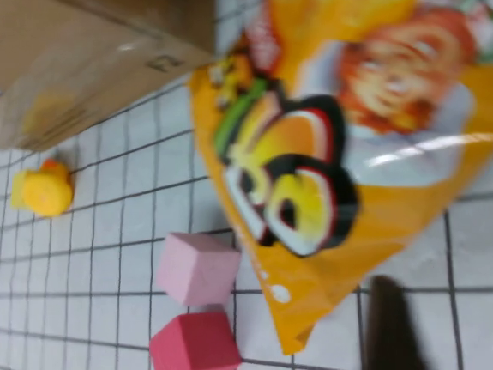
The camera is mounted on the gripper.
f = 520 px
grip width for the yellow toy: 6 cm
true distance the yellow toy seen at column 44, row 191 to the big snack bag seen at column 379, row 78: 41 cm
